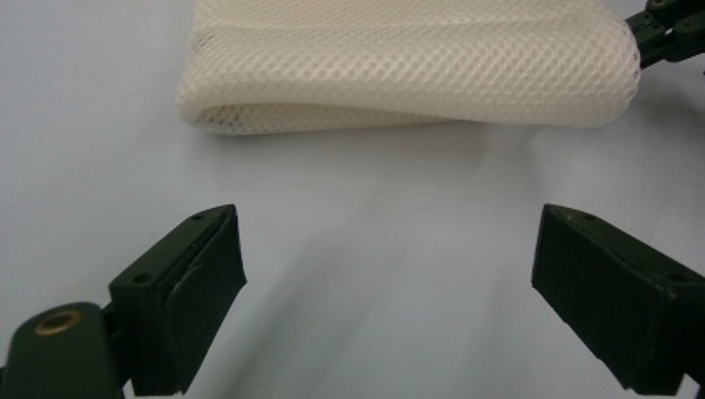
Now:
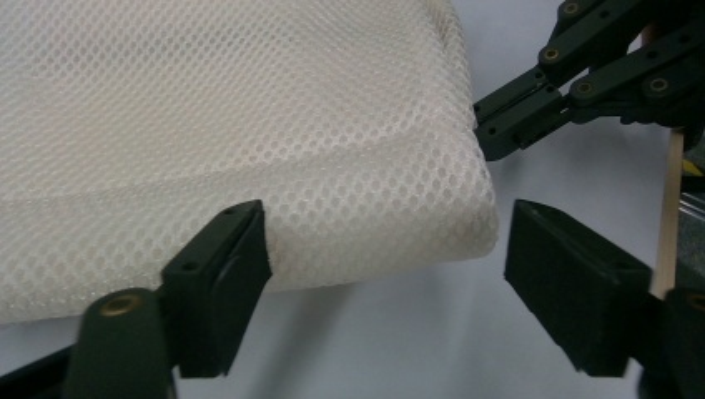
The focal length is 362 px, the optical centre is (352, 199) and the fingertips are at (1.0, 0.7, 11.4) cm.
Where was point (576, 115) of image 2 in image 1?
[673, 51]
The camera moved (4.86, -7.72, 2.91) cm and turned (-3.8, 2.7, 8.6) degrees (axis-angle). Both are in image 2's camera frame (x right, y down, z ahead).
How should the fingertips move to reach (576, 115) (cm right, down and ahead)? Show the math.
Same point in image 1: (673, 51)
Lens distortion: small
Without the rotation = (673, 51) rotated by (3.8, -2.7, -8.6) degrees = (627, -17)
Parallax in y = -17 − 115 = -132 px
Pixels from centre = -17 − 199 = -216 px
Depth = (focal length × move down − pixels from centre × move ahead) / parallax = (362 × (-7.72) − (-216) × 2.91) / (-132) = (-2794.64 − (-628.56)) / (-132) = -2166.08 / (-132) = 16.4 cm
Right of the camera = (x − centre x) × depth / focal length = (576 − 352) × 16.4 / 362 = 10.1 cm
Down from the camera = (y − centre y) × depth / focal length = (115 − 199) × 16.4 / 362 = -3.8 cm
From the fingertips = (right, down, depth) − fingertips = (10.1, -3.8, 16.4) − (1.0, 0.7, 11.4) = (9.1, -4.5, 5.0) cm
Between the fingers? no
